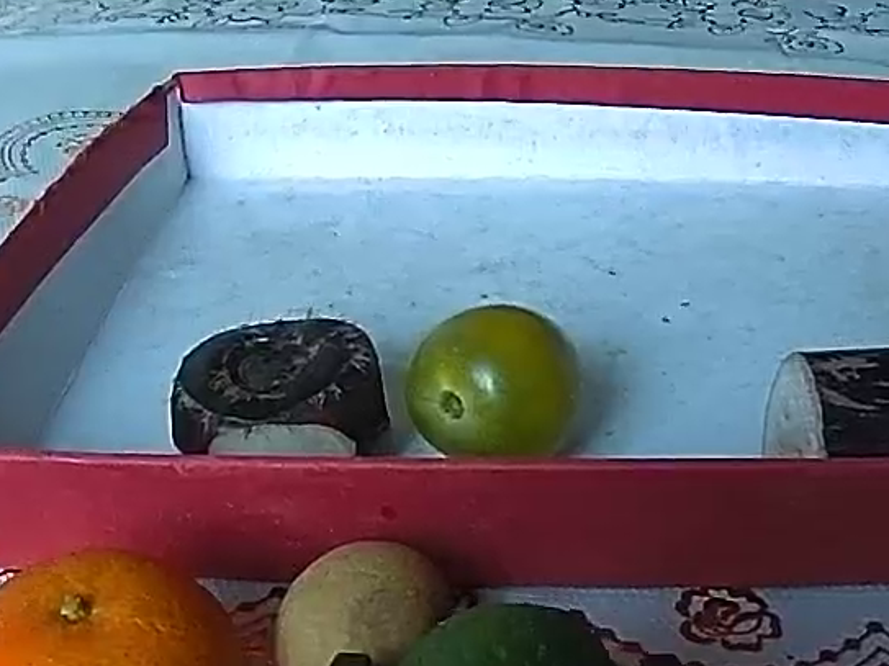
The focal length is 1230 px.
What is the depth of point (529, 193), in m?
0.355
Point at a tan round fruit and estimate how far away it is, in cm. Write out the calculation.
Position in the image: (367, 598)
Endpoints: (276, 648), (439, 571)
Apparent size = sqrt((439 - 276)**2 + (648 - 571)**2) = 180 px
True size ~ 2.7 cm
Distance = focal length * true size / apparent size = 1230 * 2.7 / 180 = 18.4 cm
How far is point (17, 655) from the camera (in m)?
0.158
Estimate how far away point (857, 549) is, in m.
0.207
